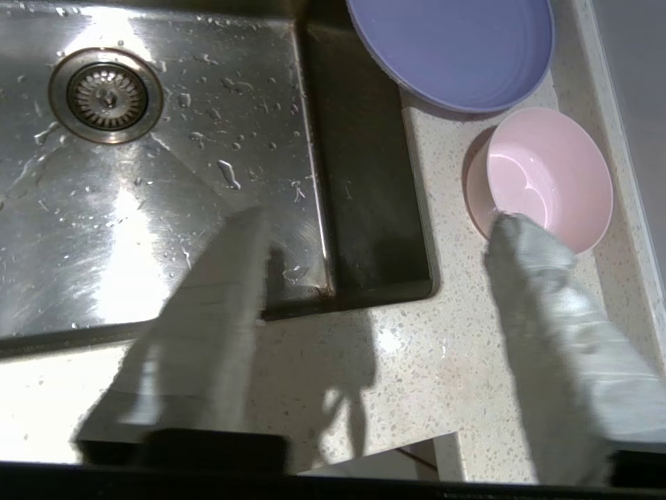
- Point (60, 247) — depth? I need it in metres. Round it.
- 0.48 meters
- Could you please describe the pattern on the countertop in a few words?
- Small speckles on a pale surface
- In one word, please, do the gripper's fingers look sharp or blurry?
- Blurry
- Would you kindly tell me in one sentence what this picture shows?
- Two pale gripper fingers reach over a speckled counter beside a wet metal sink, with a pink bowl and a round purple dish on the right.
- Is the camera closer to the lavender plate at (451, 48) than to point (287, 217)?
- yes
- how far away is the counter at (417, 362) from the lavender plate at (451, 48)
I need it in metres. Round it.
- 0.26 meters
